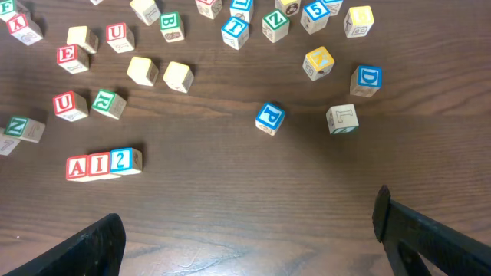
Edge to edge, the yellow block located at (x=321, y=60) spans 2.9 cm.
